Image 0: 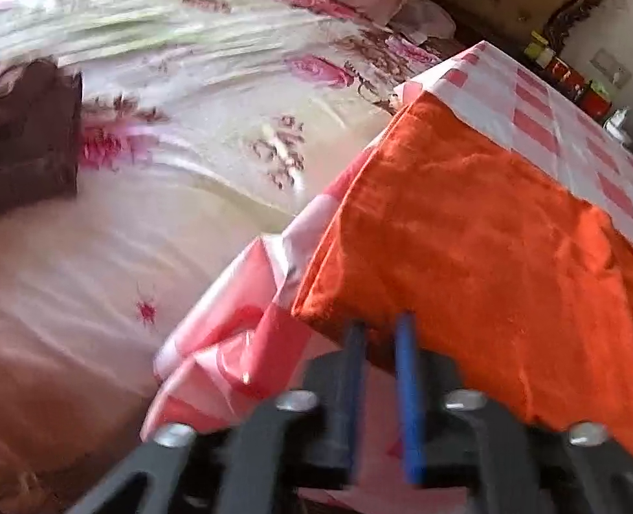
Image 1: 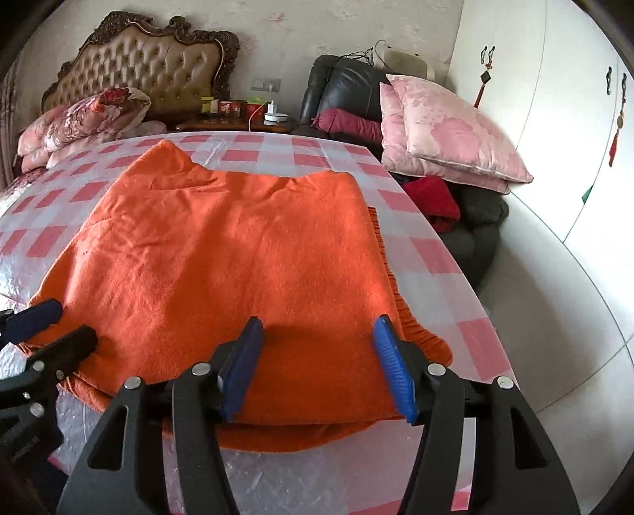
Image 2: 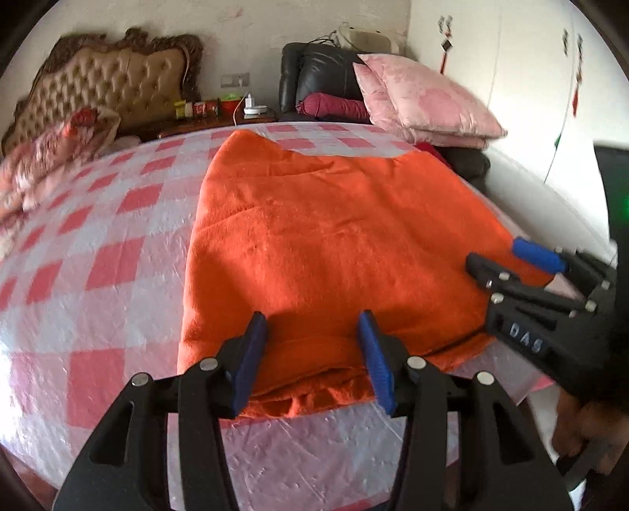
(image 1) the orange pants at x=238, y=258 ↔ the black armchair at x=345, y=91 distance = 44.5 in
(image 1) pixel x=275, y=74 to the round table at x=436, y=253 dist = 58.2 in
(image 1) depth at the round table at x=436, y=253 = 9.5 in
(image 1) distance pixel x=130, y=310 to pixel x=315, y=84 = 50.9 in
